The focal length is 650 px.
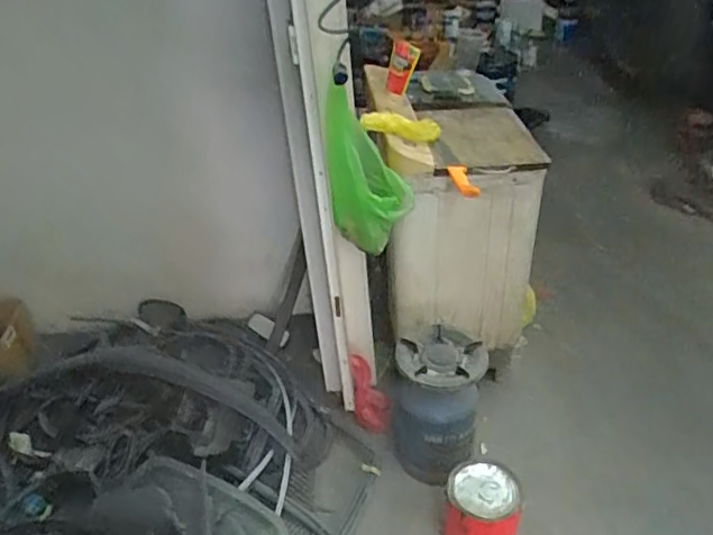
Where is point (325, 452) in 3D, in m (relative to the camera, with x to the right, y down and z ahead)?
(-0.083, 0.485, 1.701)

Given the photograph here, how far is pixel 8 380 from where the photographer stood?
188.9 cm

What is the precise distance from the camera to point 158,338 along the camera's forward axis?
202.4 cm

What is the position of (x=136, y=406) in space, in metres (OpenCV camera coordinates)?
(-0.592, 0.373, 1.742)

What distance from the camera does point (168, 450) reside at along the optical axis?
164.6 centimetres

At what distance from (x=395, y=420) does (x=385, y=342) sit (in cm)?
32.6

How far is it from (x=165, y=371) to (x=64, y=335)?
0.48 metres

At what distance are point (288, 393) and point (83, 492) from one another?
570 millimetres

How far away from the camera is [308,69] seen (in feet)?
4.04

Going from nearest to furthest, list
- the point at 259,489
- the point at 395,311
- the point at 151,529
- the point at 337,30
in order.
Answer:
the point at 337,30, the point at 151,529, the point at 259,489, the point at 395,311

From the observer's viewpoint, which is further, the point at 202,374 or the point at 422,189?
the point at 202,374

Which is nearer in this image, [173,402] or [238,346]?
[173,402]

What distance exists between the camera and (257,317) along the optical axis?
205.6 centimetres

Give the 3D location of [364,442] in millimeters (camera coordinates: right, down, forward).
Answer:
(21, 470, 1742)

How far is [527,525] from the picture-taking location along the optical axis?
1.48m

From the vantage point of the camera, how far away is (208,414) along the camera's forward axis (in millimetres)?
1686

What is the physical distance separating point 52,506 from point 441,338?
1.03 m

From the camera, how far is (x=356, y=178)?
1.42 meters

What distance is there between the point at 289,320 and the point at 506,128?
101.8cm

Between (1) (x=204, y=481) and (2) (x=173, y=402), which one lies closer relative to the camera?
(1) (x=204, y=481)

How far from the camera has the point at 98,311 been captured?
88.09 inches

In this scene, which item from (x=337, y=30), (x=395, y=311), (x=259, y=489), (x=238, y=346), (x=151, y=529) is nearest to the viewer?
(x=337, y=30)

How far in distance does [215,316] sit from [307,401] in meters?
0.51
